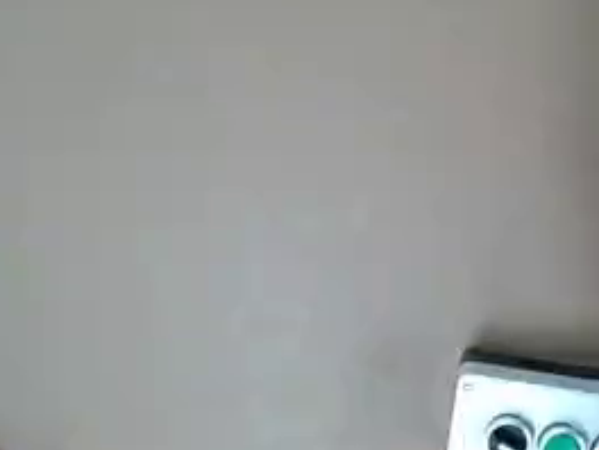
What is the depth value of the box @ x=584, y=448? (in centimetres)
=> Approximately 50.8 centimetres.
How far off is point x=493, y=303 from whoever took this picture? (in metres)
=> Approximately 0.585 metres.
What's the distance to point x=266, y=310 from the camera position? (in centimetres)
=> Approximately 61.6 centimetres.
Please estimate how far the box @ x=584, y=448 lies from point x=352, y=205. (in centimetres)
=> Approximately 21.9 centimetres.
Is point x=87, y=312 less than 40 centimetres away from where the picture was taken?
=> No.
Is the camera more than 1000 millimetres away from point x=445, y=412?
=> No.
